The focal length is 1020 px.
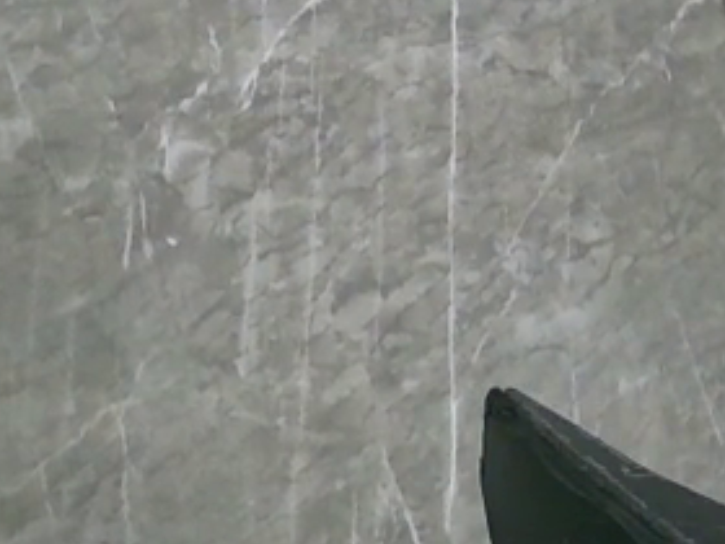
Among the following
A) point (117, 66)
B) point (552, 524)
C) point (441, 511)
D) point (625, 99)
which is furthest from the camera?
point (625, 99)

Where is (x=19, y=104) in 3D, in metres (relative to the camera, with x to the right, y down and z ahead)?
(-0.126, -0.062, 0.362)

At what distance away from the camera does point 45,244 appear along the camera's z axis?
0.359 metres

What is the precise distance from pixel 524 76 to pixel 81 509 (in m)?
0.307

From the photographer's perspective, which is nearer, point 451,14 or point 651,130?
point 451,14

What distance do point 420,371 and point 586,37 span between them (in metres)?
0.218

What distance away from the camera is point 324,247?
431 mm

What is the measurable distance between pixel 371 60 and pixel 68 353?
0.198 m

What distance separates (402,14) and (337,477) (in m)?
0.216

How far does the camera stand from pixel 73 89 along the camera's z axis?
0.376 meters

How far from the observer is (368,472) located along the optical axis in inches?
16.74

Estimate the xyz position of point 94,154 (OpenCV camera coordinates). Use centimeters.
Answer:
(-10.2, -4.5, 37.6)

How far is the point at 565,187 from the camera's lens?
0.523m

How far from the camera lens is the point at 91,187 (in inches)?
14.71

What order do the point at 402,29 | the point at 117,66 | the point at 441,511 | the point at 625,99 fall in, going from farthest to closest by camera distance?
1. the point at 625,99
2. the point at 402,29
3. the point at 441,511
4. the point at 117,66

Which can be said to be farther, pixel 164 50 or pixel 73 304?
pixel 164 50

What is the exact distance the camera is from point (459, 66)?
0.495 m

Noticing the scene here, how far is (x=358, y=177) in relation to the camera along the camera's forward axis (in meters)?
0.448

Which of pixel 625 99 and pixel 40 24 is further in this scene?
pixel 625 99

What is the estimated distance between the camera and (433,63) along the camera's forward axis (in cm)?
48.6

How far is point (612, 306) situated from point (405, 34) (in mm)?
173

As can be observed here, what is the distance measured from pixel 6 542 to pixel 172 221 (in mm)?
135

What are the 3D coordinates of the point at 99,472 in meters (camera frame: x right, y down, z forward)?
(-0.095, 0.072, 0.357)
